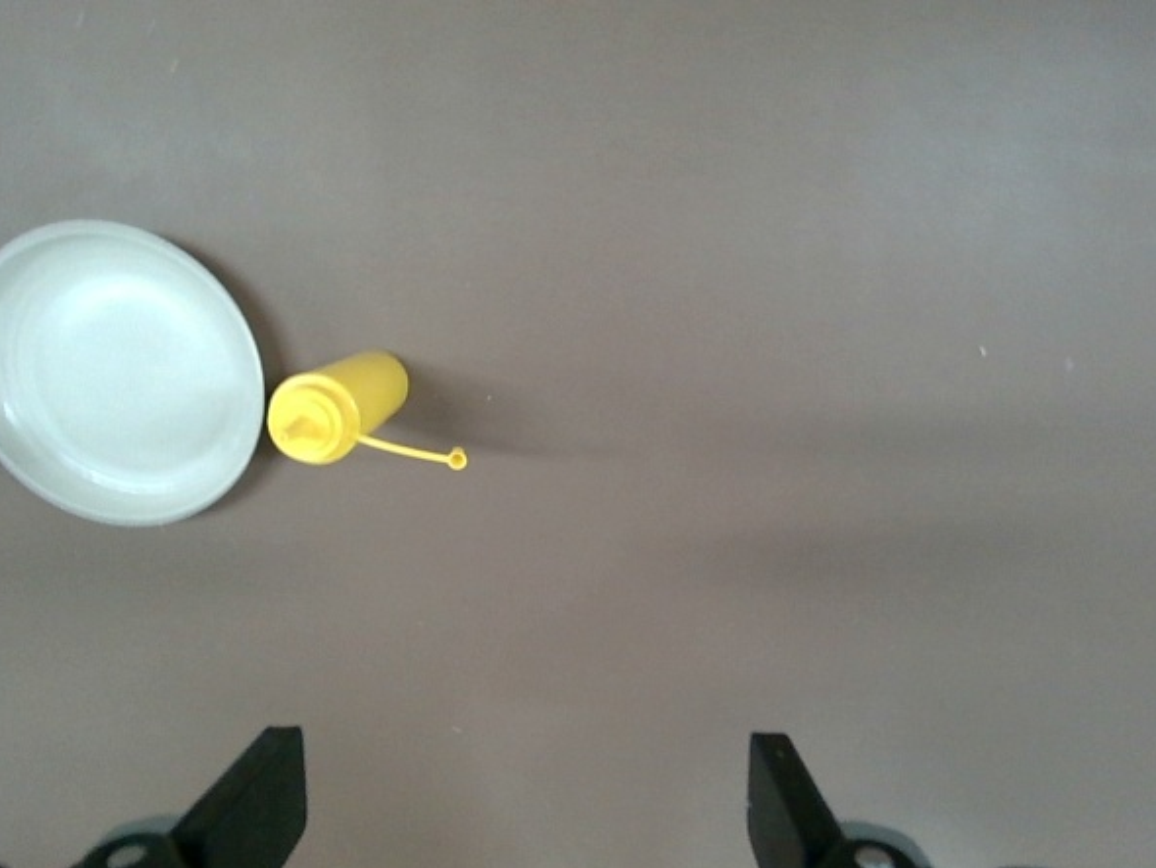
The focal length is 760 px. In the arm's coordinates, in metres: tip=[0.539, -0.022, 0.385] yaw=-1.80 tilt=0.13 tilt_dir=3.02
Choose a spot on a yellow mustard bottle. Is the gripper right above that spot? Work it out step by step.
Yellow mustard bottle: pixel (337, 406)
Spot straight below the gripper: (553, 423)
Offset right in the picture ≈ -0.109 m
Offset up in the picture ≈ 0.036 m
Picture right, in the arm's axes = (cos(yaw), sin(yaw)) = (cos(-1.80), sin(-1.80)) = (-0.227, -0.974)
Picture up, in the arm's axes = (-sin(yaw), cos(yaw)) = (0.974, -0.227)
Move = offset right · picture right + offset up · picture up = -0.109 · (-0.227, -0.974) + 0.036 · (0.974, -0.227) = (0.060, 0.098) m
New position = tip + move = (0.539, -0.022) + (0.060, 0.098) = (0.599, 0.076) m
Length of the move = √(0.060² + 0.098²) = 0.115 m
Lined up (within 0.02 m)? 0.115 ≥ 0.02, so no
